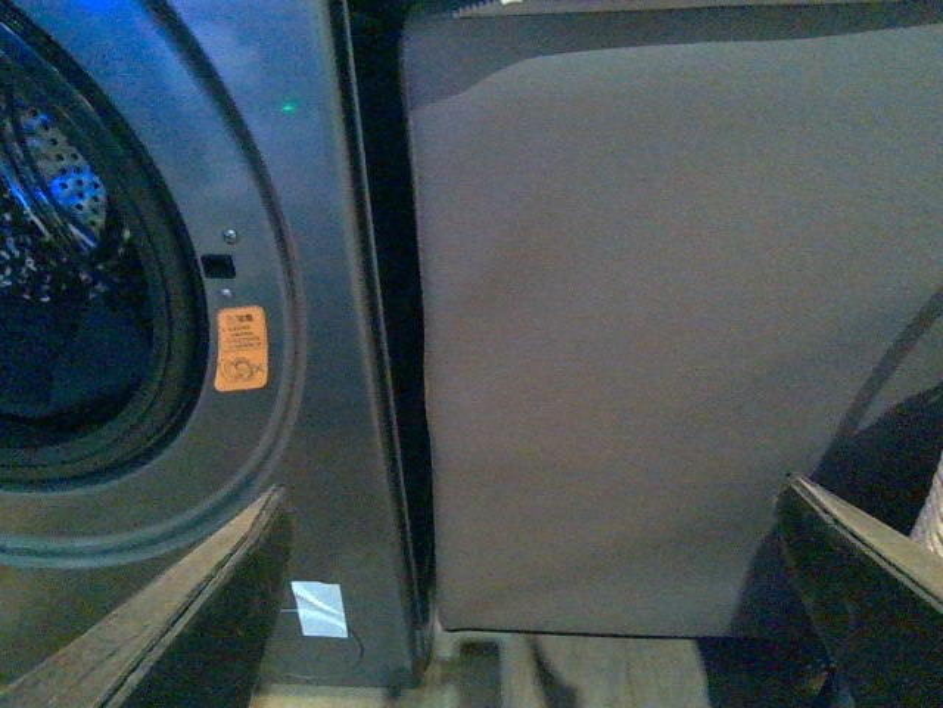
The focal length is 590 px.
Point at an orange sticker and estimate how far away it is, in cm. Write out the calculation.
Location: (240, 362)
Edges: (218, 348), (267, 348)
Span in pixels = 267 - 218 = 49 px
Physical span: about 3.1 cm
Distance from the camera = focal length * physical span / span in pixels = 590 * 3.1 / 49 = 37.3 cm
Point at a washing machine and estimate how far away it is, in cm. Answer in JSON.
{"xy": [195, 354], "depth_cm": 36.4}
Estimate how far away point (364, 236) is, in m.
0.309
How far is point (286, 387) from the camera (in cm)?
36.0
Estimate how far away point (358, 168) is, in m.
0.292
